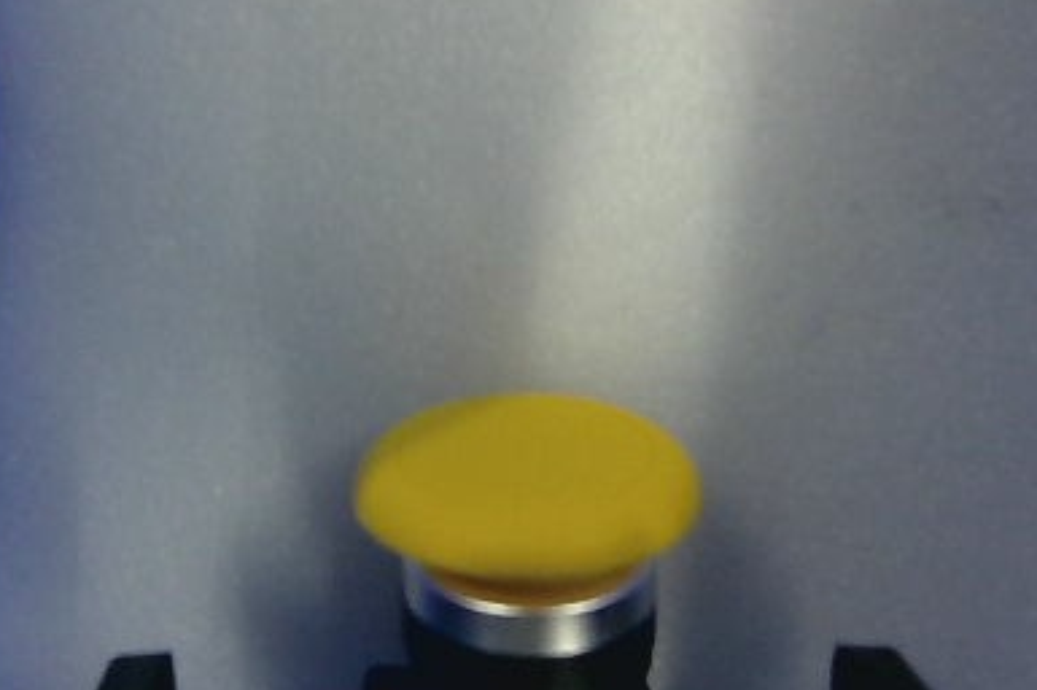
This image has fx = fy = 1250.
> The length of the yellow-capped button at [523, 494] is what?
I make the yellow-capped button at [523, 494] about 42 mm.
